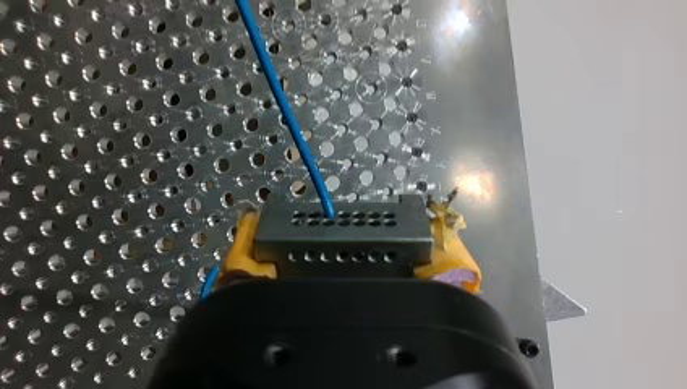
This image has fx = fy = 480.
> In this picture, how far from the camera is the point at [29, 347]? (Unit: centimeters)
Approx. 27.6 cm
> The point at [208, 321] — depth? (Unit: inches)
Approx. 3.1 in
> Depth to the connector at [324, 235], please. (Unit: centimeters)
Approx. 11.8 cm
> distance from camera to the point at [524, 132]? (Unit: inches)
Approx. 11.4 in
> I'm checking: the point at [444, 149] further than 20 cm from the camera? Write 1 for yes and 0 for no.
1
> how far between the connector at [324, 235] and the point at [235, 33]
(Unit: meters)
Approx. 0.188 m
